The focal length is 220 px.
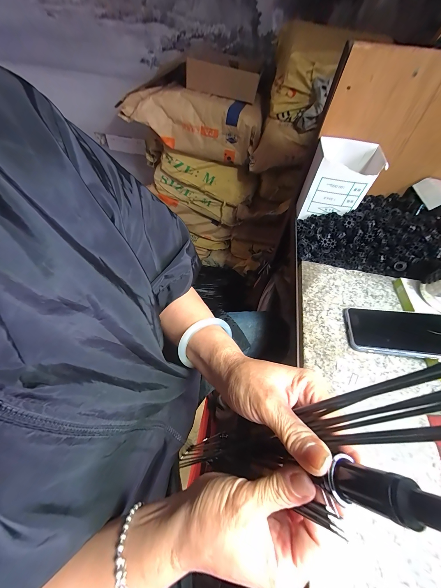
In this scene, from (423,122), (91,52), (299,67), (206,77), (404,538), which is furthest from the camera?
(91,52)

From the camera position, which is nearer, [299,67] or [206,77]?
[299,67]

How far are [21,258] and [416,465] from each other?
1.411 ft

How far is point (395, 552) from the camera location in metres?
0.21

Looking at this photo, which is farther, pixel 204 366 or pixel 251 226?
pixel 251 226

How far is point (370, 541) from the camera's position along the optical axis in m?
0.21

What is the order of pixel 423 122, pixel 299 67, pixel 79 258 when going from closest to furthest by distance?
pixel 79 258 → pixel 423 122 → pixel 299 67

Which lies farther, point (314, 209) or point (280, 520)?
point (314, 209)

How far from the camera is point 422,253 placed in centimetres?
41.6

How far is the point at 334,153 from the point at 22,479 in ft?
2.17

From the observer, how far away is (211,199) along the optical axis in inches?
43.03

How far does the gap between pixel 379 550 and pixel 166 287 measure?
349 millimetres

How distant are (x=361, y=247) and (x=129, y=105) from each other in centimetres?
96.1

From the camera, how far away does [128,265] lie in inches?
8.27

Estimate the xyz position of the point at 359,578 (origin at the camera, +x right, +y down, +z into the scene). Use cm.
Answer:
(12.6, 25.7, 20.0)

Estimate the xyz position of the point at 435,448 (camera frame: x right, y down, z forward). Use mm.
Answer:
(253, 182, 261)

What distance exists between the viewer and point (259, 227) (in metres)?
1.18

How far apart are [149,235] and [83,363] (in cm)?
15.6

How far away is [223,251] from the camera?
1.40 meters

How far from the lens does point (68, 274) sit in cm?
16.0

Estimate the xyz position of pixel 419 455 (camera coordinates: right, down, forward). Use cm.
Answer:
(23.3, 18.9, 25.8)

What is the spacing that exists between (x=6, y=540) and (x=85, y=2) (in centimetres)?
180.0

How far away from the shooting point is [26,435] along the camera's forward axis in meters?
0.15
